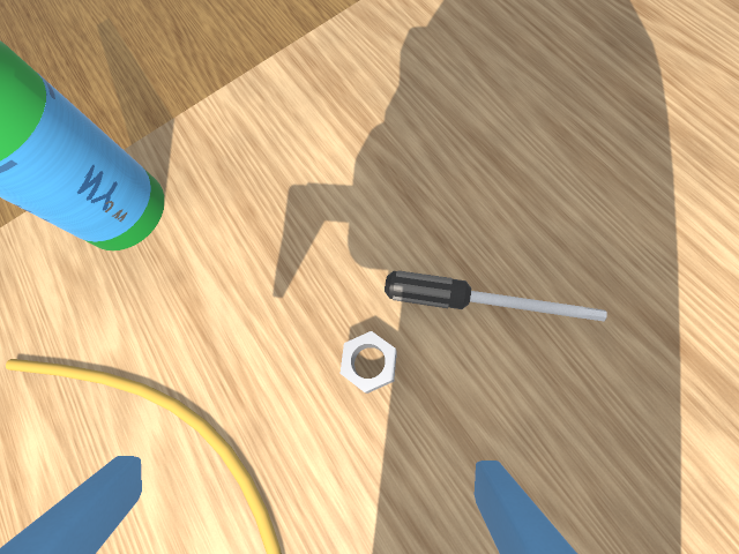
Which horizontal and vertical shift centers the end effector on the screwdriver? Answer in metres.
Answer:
Right 0.066 metres and up 0.035 metres
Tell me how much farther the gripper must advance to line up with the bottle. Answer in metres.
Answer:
Roughly 0.064 metres
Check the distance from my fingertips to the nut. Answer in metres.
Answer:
Roughly 0.095 metres
